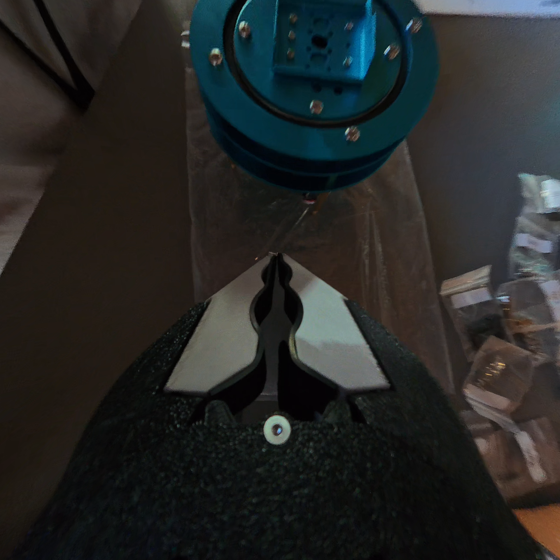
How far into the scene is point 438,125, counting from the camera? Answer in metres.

0.200

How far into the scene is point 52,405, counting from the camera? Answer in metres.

0.145

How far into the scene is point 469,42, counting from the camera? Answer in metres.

0.216

